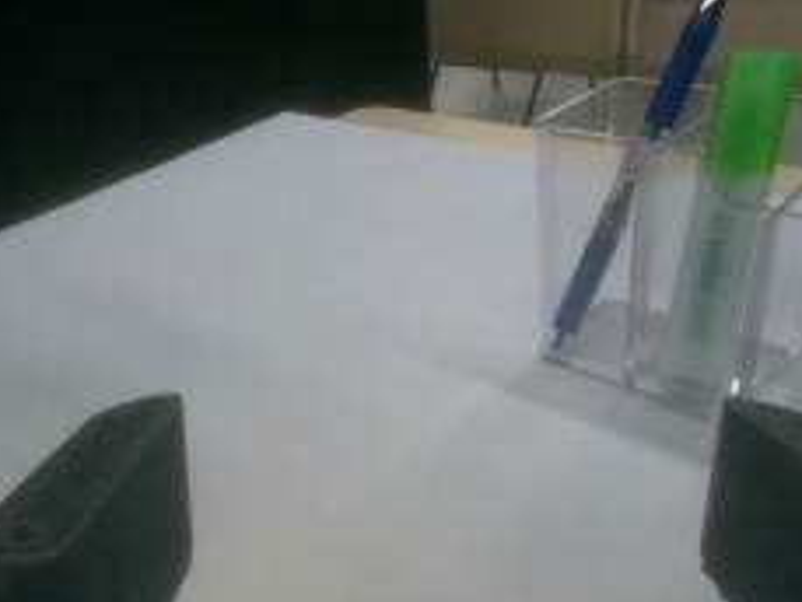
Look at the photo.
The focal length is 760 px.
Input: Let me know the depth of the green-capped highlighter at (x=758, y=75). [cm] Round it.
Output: Around 25 cm
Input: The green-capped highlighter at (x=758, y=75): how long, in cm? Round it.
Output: Around 12 cm
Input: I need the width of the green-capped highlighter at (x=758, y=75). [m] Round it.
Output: Around 0.02 m
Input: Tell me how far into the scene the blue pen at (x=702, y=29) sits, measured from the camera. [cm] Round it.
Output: Around 26 cm
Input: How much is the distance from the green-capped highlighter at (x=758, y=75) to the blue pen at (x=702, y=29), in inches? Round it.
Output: Around 1 in
